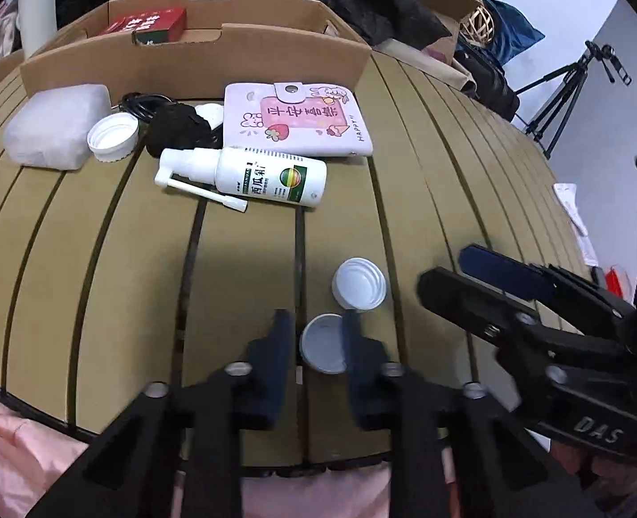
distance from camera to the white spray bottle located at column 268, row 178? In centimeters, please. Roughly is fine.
14 centimeters.

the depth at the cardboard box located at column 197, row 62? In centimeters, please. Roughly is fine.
15 centimeters.

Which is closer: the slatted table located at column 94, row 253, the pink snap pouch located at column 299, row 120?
The slatted table.

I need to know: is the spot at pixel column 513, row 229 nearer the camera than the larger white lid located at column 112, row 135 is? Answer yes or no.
No.

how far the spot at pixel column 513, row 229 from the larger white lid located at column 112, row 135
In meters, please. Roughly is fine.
0.37 meters.

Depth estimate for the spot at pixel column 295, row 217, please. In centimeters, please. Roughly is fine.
17 centimeters.

